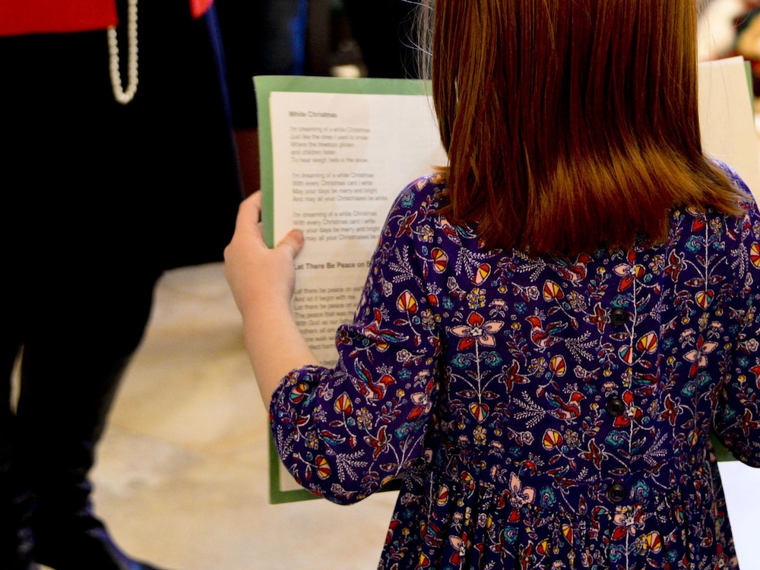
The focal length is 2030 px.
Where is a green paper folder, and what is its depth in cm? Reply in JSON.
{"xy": [420, 149], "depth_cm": 143.9}
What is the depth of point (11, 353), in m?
1.72
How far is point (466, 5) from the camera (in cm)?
130.9
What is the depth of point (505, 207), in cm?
130.1
